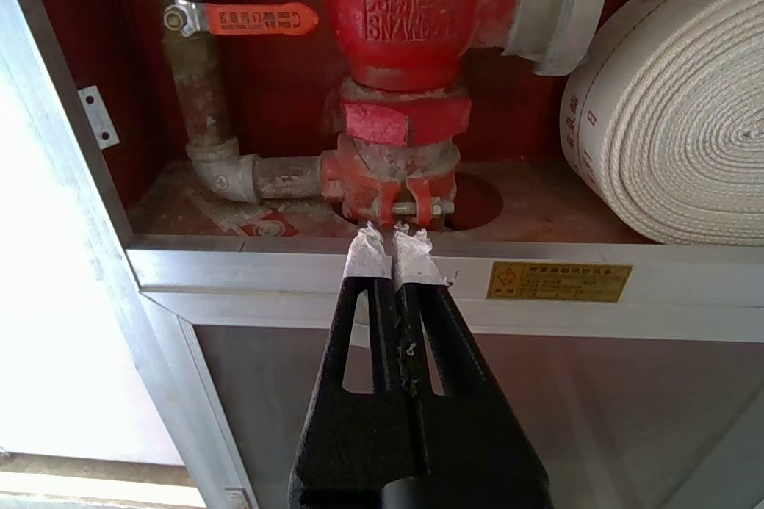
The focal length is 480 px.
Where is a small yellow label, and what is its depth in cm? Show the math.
Location: (557, 281)
Opposite edges: (490, 279), (626, 284)
Span in pixels = sqrt((626 - 490)**2 + (284 - 279)**2) = 136 px
True span ~ 9.4 cm
Distance = focal length * true span / span in pixels = 480 * 9.4 / 136 = 33.2 cm
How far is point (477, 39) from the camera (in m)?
0.29
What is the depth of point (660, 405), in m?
0.41
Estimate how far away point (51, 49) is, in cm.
26.9
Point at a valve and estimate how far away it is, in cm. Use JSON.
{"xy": [263, 23], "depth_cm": 28.5}
